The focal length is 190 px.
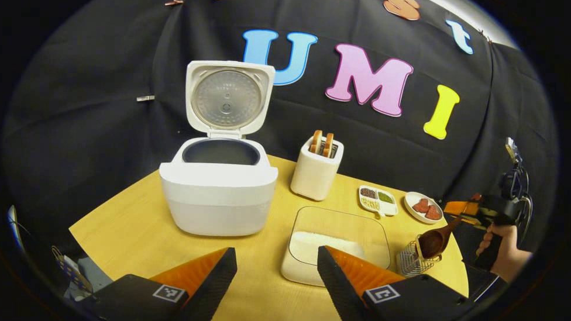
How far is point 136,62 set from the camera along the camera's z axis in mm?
560

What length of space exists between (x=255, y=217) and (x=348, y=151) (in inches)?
23.53

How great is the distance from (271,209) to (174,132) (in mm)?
747

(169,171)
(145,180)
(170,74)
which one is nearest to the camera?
(169,171)

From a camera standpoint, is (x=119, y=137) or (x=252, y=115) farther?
(x=119, y=137)

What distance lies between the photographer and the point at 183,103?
2.706ft

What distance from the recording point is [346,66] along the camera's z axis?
66.1 cm

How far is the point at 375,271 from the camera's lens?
0.093 metres

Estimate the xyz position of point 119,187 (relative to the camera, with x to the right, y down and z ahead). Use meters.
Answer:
(-0.896, 0.164, 0.708)

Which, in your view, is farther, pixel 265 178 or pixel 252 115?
pixel 252 115

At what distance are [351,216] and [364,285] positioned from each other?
1.086 feet

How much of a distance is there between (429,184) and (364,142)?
467mm

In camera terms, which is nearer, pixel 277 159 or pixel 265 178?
pixel 265 178

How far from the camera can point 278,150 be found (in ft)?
2.869

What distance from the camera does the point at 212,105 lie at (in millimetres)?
484

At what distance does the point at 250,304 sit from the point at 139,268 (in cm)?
24.7

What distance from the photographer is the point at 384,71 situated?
2.057ft

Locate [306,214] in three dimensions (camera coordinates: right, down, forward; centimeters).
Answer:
(4.7, 13.4, 39.6)

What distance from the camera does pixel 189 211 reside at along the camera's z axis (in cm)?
30.7

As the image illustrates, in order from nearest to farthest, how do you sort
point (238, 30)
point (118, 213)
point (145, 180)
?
point (118, 213) → point (145, 180) → point (238, 30)

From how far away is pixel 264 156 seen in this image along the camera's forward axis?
48.7cm

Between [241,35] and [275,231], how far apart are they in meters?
0.897

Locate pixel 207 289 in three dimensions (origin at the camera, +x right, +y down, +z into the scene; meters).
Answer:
(-0.043, 0.084, 0.076)
